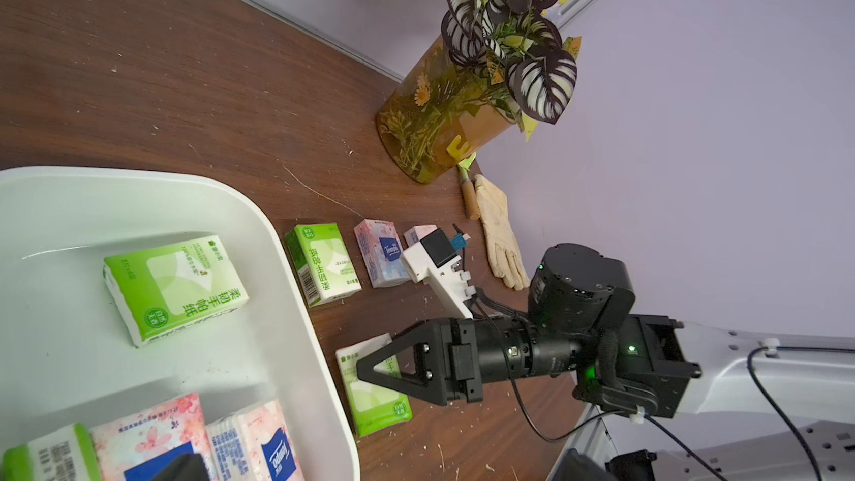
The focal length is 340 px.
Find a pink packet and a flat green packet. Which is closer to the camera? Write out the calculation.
Pink packet: at (151, 438), depth ≈ 19.0 cm
Flat green packet: at (175, 290), depth ≈ 22.5 cm
Depths: 19.0 < 22.5
Answer: pink packet
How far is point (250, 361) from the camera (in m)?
0.271
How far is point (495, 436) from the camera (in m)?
0.457
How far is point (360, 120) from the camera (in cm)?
51.5
